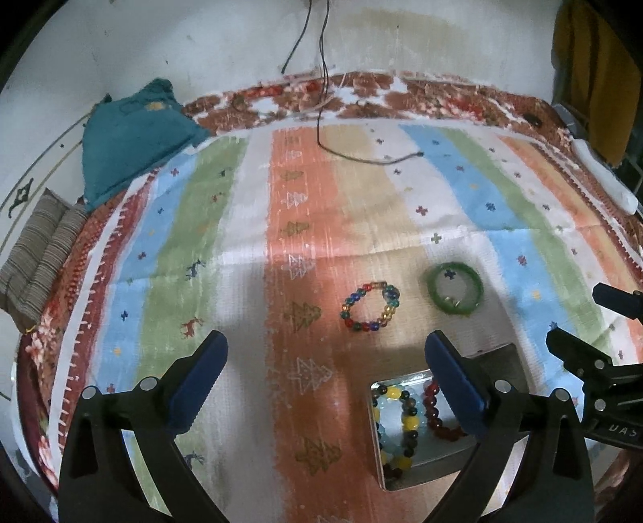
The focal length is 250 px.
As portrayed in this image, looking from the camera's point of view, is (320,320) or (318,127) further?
(318,127)

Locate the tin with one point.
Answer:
(401, 476)

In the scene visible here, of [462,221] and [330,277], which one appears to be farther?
[462,221]

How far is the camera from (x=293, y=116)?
1.929 feet

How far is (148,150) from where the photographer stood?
1.590ft

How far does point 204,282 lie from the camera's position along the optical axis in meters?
0.292

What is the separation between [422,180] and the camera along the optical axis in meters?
0.399

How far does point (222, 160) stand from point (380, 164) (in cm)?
33.3

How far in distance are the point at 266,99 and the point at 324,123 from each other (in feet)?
0.902

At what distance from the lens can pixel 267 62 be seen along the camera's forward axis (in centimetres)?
65.1

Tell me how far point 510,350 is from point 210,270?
35.1cm

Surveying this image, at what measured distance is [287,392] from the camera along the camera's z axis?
211 millimetres

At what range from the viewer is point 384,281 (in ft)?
0.947

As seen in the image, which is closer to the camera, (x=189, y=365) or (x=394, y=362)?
(x=189, y=365)

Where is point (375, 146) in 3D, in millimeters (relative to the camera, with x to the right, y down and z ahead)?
(106, -251, 472)

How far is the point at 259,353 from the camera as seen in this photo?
9.33 inches

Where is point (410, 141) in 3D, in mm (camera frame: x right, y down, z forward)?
(191, -282, 487)

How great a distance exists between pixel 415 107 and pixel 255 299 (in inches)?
28.52
